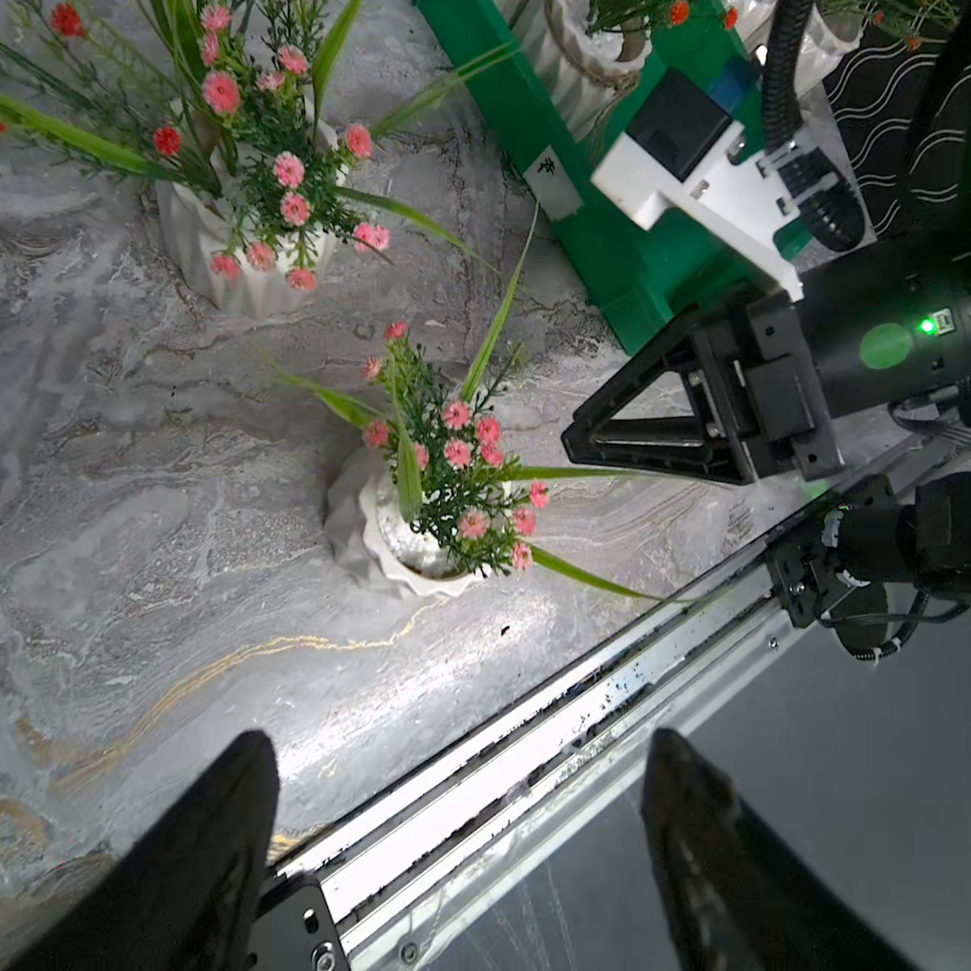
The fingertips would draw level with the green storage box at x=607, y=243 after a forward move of 13.8 in.
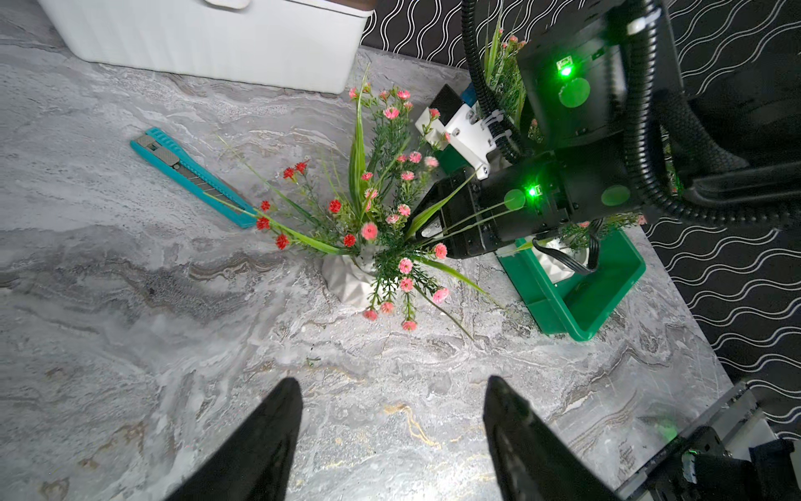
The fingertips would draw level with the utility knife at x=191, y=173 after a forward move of 9.4 in.
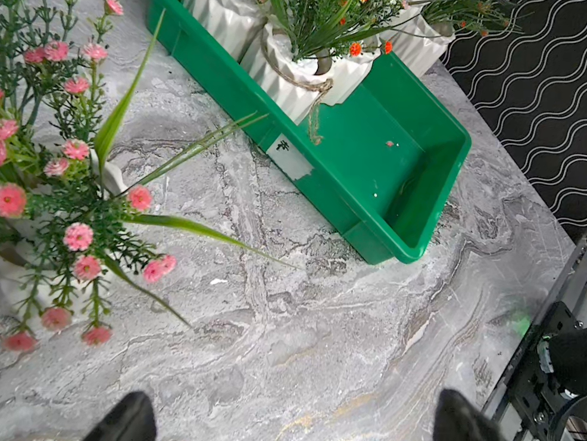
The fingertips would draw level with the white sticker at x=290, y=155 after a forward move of 12.3 in.
